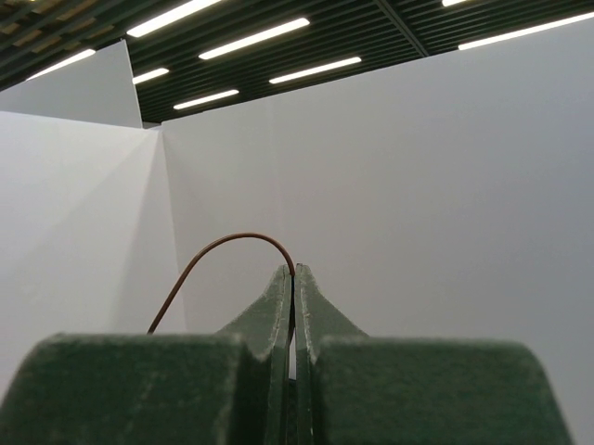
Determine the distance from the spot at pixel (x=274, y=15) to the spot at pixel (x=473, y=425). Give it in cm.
335 cm
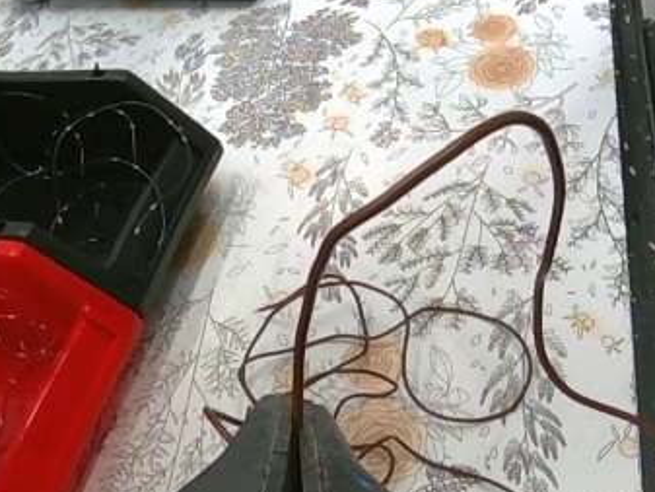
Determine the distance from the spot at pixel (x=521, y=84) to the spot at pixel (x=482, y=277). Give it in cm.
15 cm
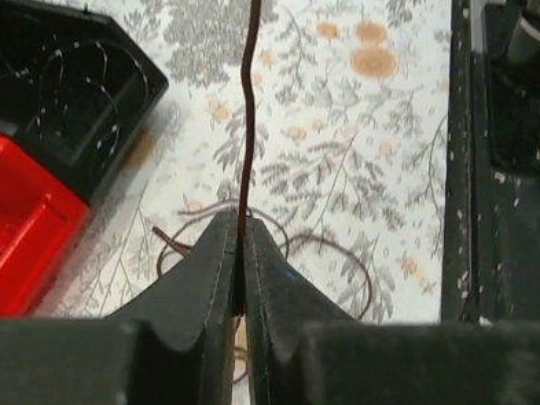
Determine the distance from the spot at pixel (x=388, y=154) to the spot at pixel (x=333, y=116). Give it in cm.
5 cm
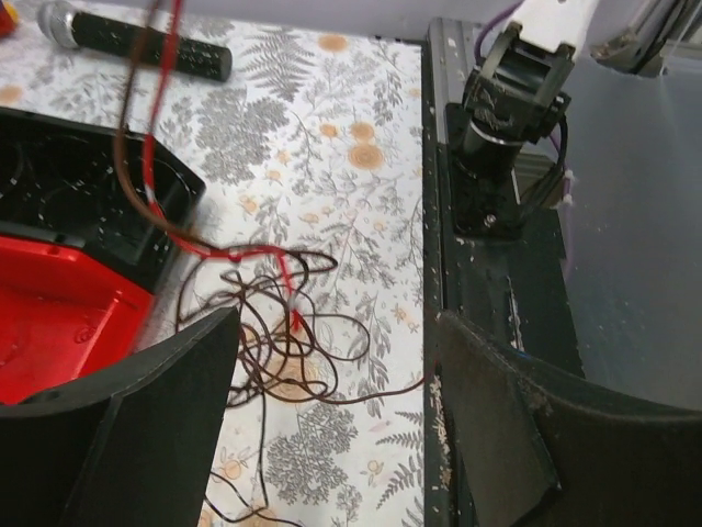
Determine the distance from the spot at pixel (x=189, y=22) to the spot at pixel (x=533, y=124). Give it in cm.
48 cm
